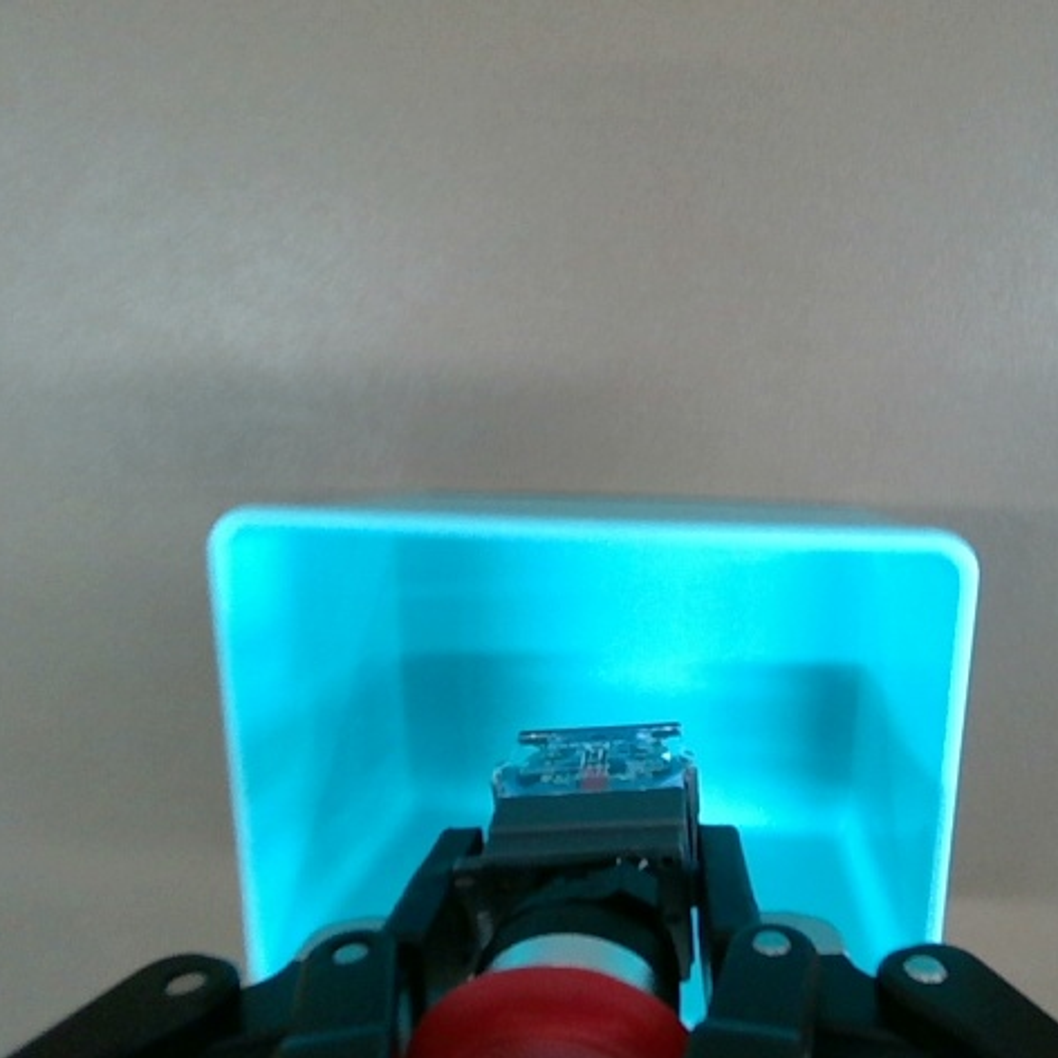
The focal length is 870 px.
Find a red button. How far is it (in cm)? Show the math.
Pixel: (536, 1032)
Edge pixels: (424, 1019), (678, 1019)
Apparent size = 678 - 424 = 254 px
True size ≈ 3.0 cm
Depth = focal length × true size / apparent size = 870 × 3.0 / 254 = 10.3 cm
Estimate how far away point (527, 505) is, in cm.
22.8
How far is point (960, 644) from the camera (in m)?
0.157
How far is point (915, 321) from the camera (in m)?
0.210
